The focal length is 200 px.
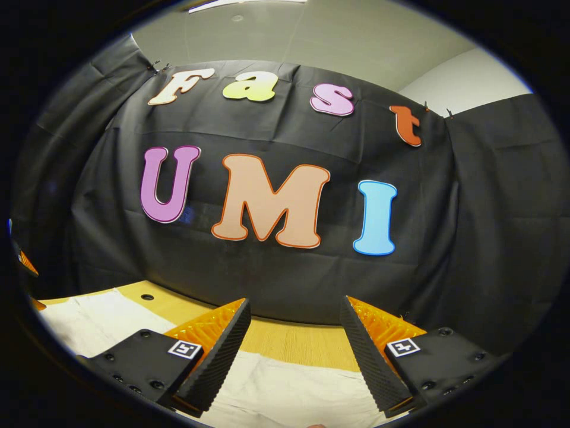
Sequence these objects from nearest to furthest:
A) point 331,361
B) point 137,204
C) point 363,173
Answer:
point 331,361 < point 137,204 < point 363,173

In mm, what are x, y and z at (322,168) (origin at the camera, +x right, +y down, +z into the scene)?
(125, -176, 620)

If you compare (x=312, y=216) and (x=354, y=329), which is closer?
(x=354, y=329)

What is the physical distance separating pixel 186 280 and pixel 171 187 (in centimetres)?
35.1

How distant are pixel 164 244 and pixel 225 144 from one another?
42.4cm

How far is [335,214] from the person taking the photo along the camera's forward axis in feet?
2.00

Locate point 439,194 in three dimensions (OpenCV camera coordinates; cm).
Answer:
(72.9, -11.1, 67.8)

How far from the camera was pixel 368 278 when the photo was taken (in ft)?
1.92

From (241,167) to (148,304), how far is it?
0.63m

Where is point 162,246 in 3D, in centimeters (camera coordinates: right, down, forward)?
(-39.7, 11.4, 51.3)

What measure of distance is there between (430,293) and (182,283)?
1.05 meters

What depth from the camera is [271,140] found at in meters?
0.61

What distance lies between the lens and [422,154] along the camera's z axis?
0.72 m

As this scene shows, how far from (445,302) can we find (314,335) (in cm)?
69.0

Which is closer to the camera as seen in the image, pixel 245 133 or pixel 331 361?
pixel 331 361

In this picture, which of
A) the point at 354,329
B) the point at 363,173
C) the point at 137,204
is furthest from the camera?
the point at 363,173

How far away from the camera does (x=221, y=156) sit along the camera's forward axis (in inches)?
22.95

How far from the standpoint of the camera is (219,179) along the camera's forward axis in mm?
568

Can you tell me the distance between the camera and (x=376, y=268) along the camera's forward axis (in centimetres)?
58.9

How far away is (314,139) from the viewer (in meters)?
0.64

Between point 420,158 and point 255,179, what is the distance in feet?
2.53

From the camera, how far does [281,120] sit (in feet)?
2.09

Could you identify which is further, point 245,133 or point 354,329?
point 245,133
